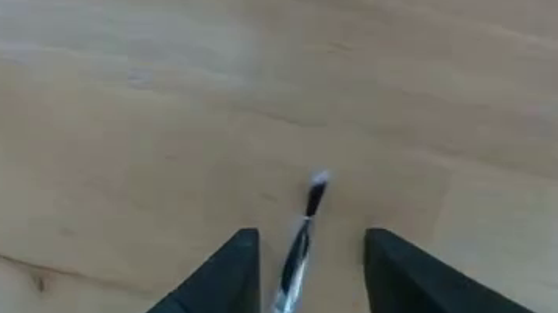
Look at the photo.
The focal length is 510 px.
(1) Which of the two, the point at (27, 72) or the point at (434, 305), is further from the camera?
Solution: It's the point at (27, 72).
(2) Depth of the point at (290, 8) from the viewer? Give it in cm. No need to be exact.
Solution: Its depth is about 10cm.
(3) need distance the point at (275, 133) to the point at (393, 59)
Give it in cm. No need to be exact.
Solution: The distance is about 3cm.
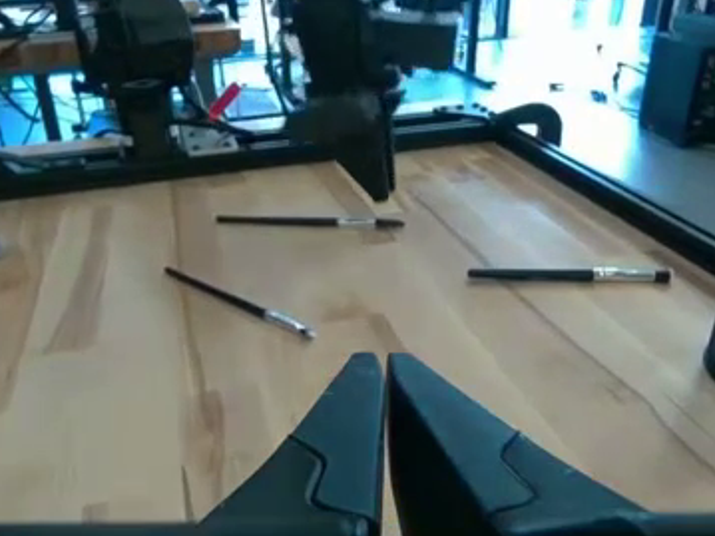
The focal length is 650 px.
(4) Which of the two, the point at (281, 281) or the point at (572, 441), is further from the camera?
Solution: It's the point at (281, 281).
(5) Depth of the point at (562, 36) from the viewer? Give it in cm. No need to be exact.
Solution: Its depth is about 481cm.
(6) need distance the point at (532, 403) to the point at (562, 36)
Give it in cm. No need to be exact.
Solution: The distance is about 501cm.
